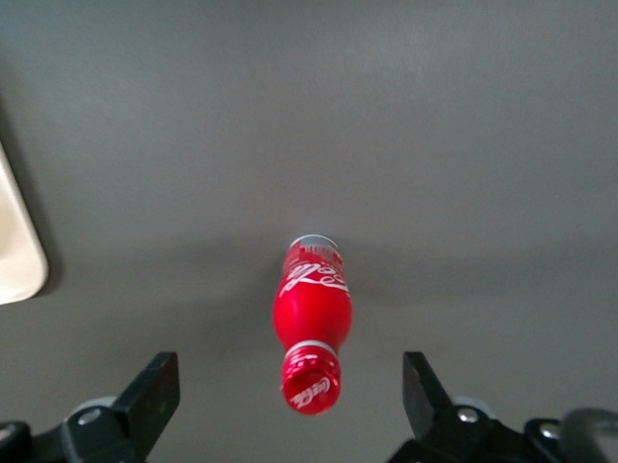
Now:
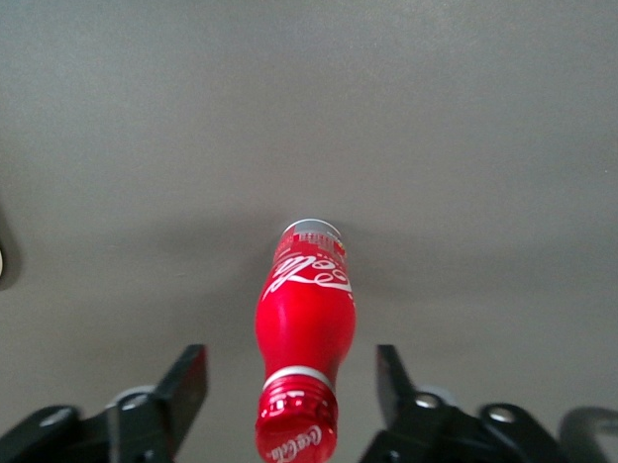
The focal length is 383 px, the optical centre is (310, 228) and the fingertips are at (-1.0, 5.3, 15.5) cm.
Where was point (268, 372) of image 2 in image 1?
[287, 347]
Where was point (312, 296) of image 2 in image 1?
[319, 293]
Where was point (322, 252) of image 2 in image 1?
[324, 261]
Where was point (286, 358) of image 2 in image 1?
[301, 336]
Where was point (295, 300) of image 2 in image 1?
[306, 295]
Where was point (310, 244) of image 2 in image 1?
[314, 255]
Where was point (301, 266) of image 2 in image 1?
[309, 271]
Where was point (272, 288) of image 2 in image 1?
[287, 287]
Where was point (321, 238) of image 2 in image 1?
[323, 250]
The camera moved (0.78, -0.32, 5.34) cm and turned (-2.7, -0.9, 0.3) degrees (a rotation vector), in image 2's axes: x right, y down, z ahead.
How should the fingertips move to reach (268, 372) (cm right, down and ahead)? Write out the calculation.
Same point in image 1: (287, 347)
Lens distortion: small
Without the rotation = (287, 347) rotated by (2.7, 0.9, -0.3) degrees = (294, 327)
Disparity in y = 327 − 372 = -45 px
Pixels from centre = 327 − 228 = 99 px
Depth = (focal length × move down − pixels from centre × move ahead) / disparity = (383 × (-0.32) − 99 × 5.34) / (-45) = (-122.56 − 528.66) / (-45) = -651.22 / (-45) = 14.5 cm
Right of the camera = (x − centre x) × depth / focal length = (268 − 310) × 14.5 / 383 = -1.6 cm
Down from the camera = (y − centre y) × depth / focal length = (372 − 228) × 14.5 / 383 = 5.5 cm
Offset = (right, down, depth) − fingertips = (-1.6, 5.5, 14.5) − (-1.0, 5.3, 15.5) = (-0.6, 0.2, -1.0) cm
Between the fingers? yes
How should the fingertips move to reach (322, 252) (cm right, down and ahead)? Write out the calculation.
Same point in image 1: (324, 261)
Lens distortion: small
Without the rotation = (324, 261) rotated by (2.7, 0.9, -0.3) degrees = (330, 243)
Disparity in y = 243 − 252 = -9 px, too small to triangulate
Estimated depth ≈ 21.0 cm
Right of the camera = (x − centre x) × depth / focal length = (322 − 310) × 21.0 / 383 = 0.7 cm
Down from the camera = (y − centre y) × depth / focal length = (252 − 228) × 21.0 / 383 = 1.3 cm
Offset = (right, down, depth) − fingertips = (0.7, 1.3, 21.0) − (-1.0, 5.3, 15.5) = (1.7, -4.0, 5.5) cm
Between the fingers? no
